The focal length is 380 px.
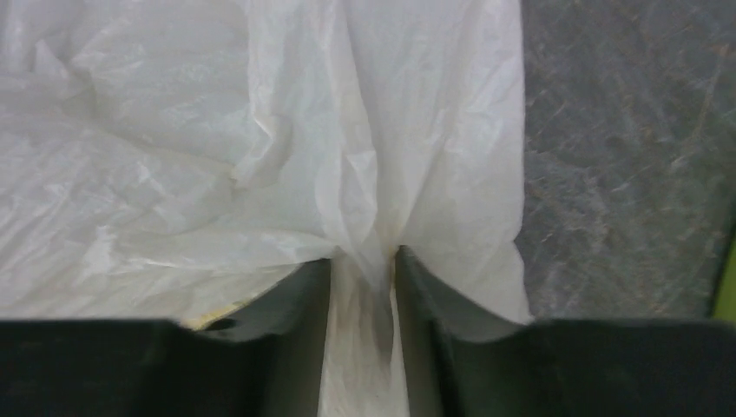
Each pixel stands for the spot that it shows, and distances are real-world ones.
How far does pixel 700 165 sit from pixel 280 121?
10.27 inches

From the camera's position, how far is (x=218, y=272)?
17.2 cm

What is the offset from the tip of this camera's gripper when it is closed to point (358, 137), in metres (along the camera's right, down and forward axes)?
(-0.003, -0.049, 0.018)

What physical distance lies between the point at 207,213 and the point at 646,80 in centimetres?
26.7

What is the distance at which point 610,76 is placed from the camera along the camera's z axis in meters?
0.227

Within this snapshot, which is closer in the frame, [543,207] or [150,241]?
[150,241]

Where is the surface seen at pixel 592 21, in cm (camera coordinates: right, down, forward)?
(13.7, -11.4, 22.4)

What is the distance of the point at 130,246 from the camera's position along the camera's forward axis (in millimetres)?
173

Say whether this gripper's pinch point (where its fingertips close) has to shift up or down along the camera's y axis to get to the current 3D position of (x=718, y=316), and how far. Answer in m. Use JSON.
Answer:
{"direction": "down", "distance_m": 0.049}

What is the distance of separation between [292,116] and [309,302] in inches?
4.29

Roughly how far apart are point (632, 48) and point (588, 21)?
1.30 inches

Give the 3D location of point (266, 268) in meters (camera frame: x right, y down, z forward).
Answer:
(-0.045, 0.026, 0.168)

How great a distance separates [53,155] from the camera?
0.171 m

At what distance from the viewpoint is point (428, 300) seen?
0.294 ft

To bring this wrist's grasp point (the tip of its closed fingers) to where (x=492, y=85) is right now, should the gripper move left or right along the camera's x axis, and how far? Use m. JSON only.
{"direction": "right", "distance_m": 0.059}

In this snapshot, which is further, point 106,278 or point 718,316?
point 718,316

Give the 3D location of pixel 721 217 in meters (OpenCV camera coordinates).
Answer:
(0.229, 0.005, 0.240)

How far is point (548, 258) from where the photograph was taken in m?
0.229

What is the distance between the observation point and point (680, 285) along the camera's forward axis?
239 millimetres

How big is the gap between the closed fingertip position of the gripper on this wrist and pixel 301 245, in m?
0.032

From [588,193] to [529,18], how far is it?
11.1 centimetres

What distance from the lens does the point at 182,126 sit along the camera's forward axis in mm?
181

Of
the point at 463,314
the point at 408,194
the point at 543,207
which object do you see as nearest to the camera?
the point at 463,314

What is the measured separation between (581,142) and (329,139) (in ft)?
0.523

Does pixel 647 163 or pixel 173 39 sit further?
pixel 647 163

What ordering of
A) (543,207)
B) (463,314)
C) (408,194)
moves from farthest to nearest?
(543,207) → (408,194) → (463,314)

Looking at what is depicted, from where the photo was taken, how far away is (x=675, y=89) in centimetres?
23.2
